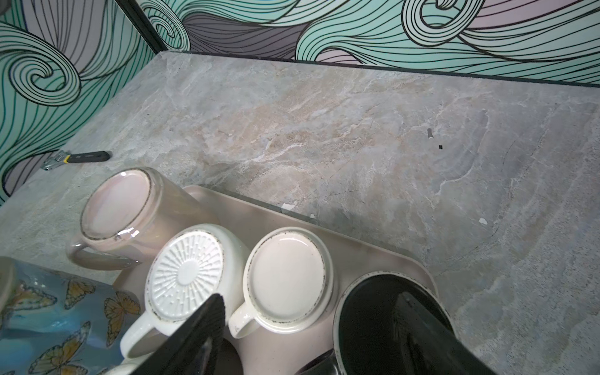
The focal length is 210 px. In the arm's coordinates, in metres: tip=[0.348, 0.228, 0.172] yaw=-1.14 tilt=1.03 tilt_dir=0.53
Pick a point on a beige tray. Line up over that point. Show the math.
Beige tray: pixel (272, 353)
Going straight down, the gripper lands at: (323, 313)
Offset right in the image ≈ -0.064 m
Offset up in the image ≈ -0.032 m
Image right, in the arm's axes = (cos(yaw), sin(yaw)) = (cos(-1.14), sin(-1.14)) = (0.418, -0.909)
Image up, in the arm's axes = (-sin(yaw), cos(yaw)) = (0.909, 0.418)
Move = offset right × image right + offset up × image up = -0.064 × (0.418, -0.909) + (-0.032) × (0.909, 0.418) = (-0.056, 0.045) m
New position = tip + move = (0.348, 0.228) + (-0.056, 0.045) = (0.292, 0.273) m
Length of the move = √((-0.056)² + 0.045²) = 0.072 m
Already lined up (within 0.02 m)? 0.072 ≥ 0.02, so no
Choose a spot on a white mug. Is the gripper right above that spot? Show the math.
White mug: pixel (197, 268)
Going straight down, the gripper lands at: (323, 313)
Offset right in the image ≈ -0.113 m
Offset up in the image ≈ 0.033 m
Image right, in the arm's axes = (cos(yaw), sin(yaw)) = (cos(-1.14), sin(-1.14)) = (0.418, -0.909)
Image up, in the arm's axes = (-sin(yaw), cos(yaw)) = (0.909, 0.418)
Move = offset right × image right + offset up × image up = -0.113 × (0.418, -0.909) + 0.033 × (0.909, 0.418) = (-0.017, 0.117) m
New position = tip + move = (0.348, 0.228) + (-0.017, 0.117) = (0.331, 0.345) m
Length of the move = √((-0.017)² + 0.117²) = 0.118 m
Lined up (within 0.02 m)? 0.118 ≥ 0.02, so no
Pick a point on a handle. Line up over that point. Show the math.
Handle: pixel (76, 255)
Going straight down, the gripper lands at: (323, 313)
Offset right in the image ≈ -0.252 m
Offset up in the image ≈ 0.051 m
Image right, in the arm's axes = (cos(yaw), sin(yaw)) = (cos(-1.14), sin(-1.14)) = (0.418, -0.909)
Image up, in the arm's axes = (-sin(yaw), cos(yaw)) = (0.909, 0.418)
Move = offset right × image right + offset up × image up = -0.252 × (0.418, -0.909) + 0.051 × (0.909, 0.418) = (-0.059, 0.250) m
New position = tip + move = (0.348, 0.228) + (-0.059, 0.250) = (0.289, 0.478) m
Length of the move = √((-0.059)² + 0.250²) = 0.257 m
Already lined up (within 0.02 m)? 0.257 ≥ 0.02, so no
